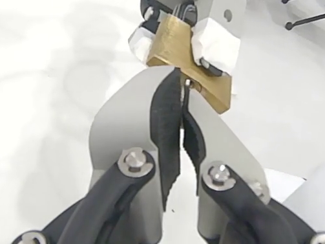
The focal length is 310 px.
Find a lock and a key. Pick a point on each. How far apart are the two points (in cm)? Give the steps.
Lock: at (182, 54), depth ≈ 14.0 cm
Key: at (185, 95), depth ≈ 12.5 cm
Difference in the image plane ≈ 1.8 cm
Depth difference = 14.0 - 12.5 = 1.5 cm
Straight-line distance = sqrt(difference in the image plane^2 + depth difference^2) = sqrt(1.8^2 + 1.5^2) = 2.3 cm
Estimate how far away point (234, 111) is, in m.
1.500
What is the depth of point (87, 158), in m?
0.305
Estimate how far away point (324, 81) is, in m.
2.149
